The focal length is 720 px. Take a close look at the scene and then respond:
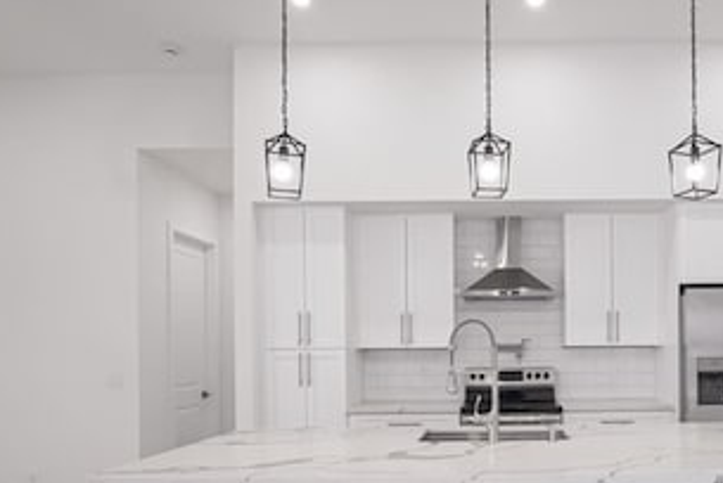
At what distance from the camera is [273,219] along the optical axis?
528cm

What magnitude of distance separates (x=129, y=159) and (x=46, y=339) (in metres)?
1.51

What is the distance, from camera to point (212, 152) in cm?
606

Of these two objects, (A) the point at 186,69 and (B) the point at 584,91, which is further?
(A) the point at 186,69

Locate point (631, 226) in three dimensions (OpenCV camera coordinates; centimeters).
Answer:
(197, -12, 505)

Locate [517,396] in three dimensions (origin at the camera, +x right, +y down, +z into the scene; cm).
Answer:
(116, 114, 513)

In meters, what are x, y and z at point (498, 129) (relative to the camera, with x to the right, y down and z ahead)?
(0.96, -0.76, 4.97)

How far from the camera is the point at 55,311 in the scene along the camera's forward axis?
19.7 feet

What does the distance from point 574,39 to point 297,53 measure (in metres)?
1.88

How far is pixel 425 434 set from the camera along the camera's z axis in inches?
130

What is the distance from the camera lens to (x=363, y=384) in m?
5.54

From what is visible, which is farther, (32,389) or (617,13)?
(32,389)

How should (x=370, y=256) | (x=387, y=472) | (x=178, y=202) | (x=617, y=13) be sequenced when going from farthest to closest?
(x=178, y=202) → (x=370, y=256) → (x=617, y=13) → (x=387, y=472)

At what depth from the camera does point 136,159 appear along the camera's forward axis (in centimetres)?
606

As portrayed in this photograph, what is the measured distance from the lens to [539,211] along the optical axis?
5.29 meters

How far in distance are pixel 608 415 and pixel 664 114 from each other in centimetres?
210

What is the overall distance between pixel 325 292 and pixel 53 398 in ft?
7.77

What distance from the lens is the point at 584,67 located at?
494cm

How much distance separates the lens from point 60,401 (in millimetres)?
5909

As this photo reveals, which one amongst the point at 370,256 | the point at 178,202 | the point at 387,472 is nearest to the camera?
the point at 387,472

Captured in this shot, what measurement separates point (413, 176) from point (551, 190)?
0.94m

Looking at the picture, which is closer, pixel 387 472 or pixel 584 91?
pixel 387 472

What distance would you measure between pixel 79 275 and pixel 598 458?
469 centimetres
